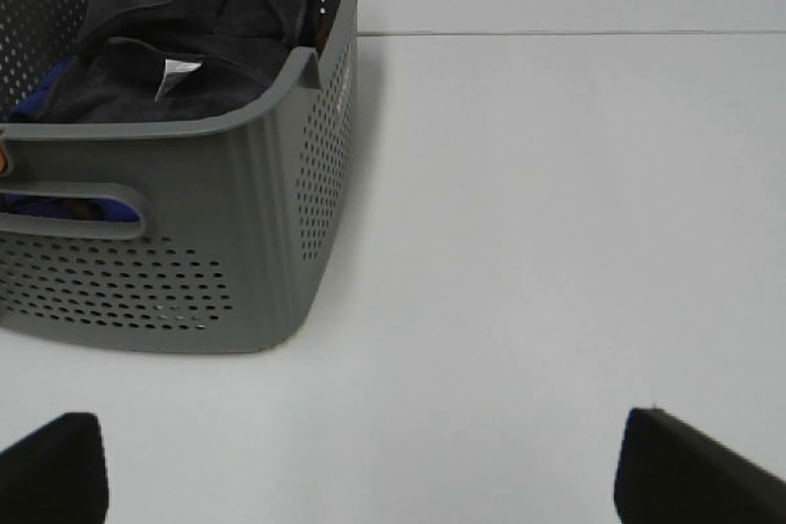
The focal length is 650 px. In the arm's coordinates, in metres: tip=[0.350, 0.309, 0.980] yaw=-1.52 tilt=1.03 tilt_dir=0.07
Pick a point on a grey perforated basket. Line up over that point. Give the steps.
Grey perforated basket: at (208, 250)
Where the gripper would land: below the image
Gap right in the image ≈ -0.083 m
Gap up in the image ≈ 0.177 m
Image right, in the arm's axes = (cos(yaw), sin(yaw)) = (cos(-1.52), sin(-1.52)) = (0.051, -0.999)
Image up, in the arm's axes = (-sin(yaw), cos(yaw)) = (0.999, 0.051)
Move = gap right · image right + gap up · image up = -0.083 · (0.051, -0.999) + 0.177 · (0.999, 0.051) = (0.173, 0.092) m
New position = tip + move = (0.350, 0.309) + (0.173, 0.092) = (0.523, 0.401) m
Length of the move = √(0.173² + 0.092²) = 0.196 m
Lined up before moving (within 0.02 m)? 0.196 ≥ 0.02, so no
